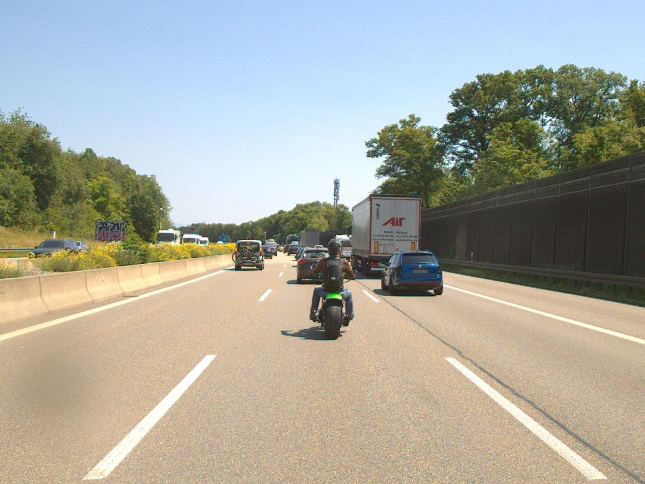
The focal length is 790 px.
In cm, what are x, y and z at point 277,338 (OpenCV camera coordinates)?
(-75, 155, 1327)

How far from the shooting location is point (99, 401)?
784cm

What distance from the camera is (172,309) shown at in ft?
63.0

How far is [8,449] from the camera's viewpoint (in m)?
5.97

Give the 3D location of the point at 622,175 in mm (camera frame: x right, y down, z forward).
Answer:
(11565, -2445, 30179)

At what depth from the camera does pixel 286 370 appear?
9.97 metres

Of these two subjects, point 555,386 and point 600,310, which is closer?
point 555,386

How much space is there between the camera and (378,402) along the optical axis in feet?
25.9

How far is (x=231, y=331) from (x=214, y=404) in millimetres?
6707

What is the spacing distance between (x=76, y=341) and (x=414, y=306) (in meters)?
10.3

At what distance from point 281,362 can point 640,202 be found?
21.4m

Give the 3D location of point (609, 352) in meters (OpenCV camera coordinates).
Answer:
(4.40, 1.61, 11.98)

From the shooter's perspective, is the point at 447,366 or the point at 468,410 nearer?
the point at 468,410

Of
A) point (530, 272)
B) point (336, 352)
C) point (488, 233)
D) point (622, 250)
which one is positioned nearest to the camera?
point (336, 352)

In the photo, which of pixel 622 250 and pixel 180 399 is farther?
pixel 622 250

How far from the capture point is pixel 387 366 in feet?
33.7

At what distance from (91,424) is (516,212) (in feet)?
131

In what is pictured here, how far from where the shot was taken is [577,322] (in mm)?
16804

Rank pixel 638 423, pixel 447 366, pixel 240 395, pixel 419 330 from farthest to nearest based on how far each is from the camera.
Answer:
pixel 419 330 > pixel 447 366 > pixel 240 395 > pixel 638 423

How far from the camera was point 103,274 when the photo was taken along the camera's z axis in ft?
73.7

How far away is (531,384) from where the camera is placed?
9.08 metres

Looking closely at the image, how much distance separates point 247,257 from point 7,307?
33064mm

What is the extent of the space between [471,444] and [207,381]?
3.77 m
